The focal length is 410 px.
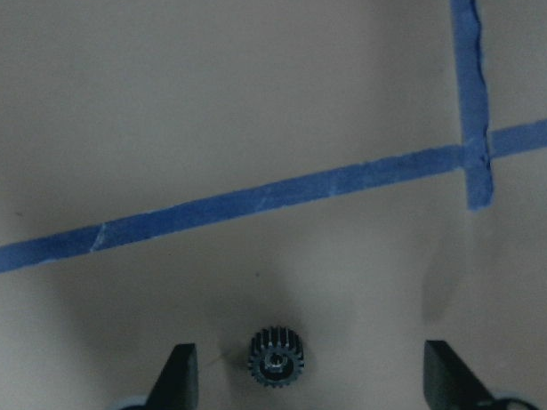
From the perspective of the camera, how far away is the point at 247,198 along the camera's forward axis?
149 millimetres

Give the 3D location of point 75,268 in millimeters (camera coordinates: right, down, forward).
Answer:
(-75, 24, 156)

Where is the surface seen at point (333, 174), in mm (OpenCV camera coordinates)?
(22, -11, 147)

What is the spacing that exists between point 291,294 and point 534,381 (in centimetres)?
11.4

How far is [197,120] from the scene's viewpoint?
141 millimetres

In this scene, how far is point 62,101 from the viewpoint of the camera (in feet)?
0.454

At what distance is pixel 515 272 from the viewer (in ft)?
0.525

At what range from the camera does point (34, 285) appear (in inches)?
6.23

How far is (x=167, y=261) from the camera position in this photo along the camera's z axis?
156 millimetres

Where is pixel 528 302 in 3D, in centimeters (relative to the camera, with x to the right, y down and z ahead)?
(10.2, 3.9, 16.4)

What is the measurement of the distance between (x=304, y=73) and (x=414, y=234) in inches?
2.81

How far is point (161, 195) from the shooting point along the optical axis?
0.148m

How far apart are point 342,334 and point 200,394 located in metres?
0.066

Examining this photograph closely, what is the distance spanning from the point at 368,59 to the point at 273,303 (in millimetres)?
96

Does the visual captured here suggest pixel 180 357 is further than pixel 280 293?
No

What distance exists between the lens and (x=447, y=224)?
0.153 metres

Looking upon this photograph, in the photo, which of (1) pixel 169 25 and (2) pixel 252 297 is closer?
(1) pixel 169 25

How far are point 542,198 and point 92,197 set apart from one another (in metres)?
0.164

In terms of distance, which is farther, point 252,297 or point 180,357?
point 252,297

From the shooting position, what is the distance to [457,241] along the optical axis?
156 mm

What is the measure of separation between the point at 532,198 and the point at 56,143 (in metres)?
0.171
